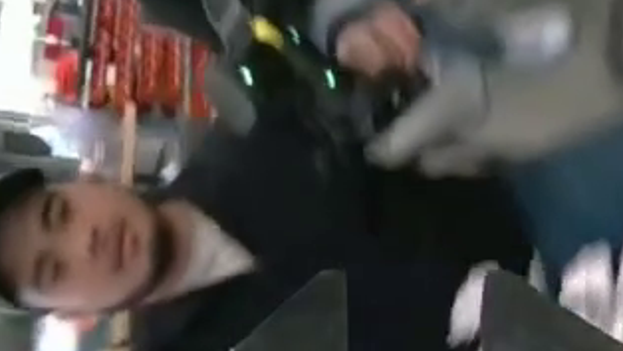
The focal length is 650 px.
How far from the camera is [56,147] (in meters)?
3.06

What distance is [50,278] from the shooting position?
1.834 feet

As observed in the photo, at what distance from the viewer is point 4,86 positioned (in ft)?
10.10

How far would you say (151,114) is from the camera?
318.4cm

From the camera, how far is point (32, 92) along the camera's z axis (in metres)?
3.10

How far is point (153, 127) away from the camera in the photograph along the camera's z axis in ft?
10.39

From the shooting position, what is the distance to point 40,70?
10.299 ft

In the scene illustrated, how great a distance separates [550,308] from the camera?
0.281 ft
